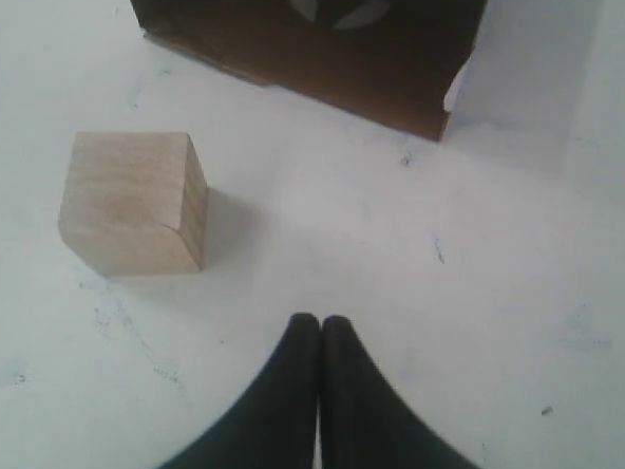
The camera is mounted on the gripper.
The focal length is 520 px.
Which is the more faraway one, the spot at (275,145) or the spot at (437,361)?
1: the spot at (275,145)
2: the spot at (437,361)
-> 1: the spot at (275,145)
the depth at the spot at (128,286)?
1: 30.6 cm
2: 64.6 cm
-> 1: 30.6 cm
So how far away from us is the spot at (438,376) in this picture?
1: 51.1 cm
2: 162.7 cm
3: 91.2 cm
4: 28.7 cm
-> 4: 28.7 cm
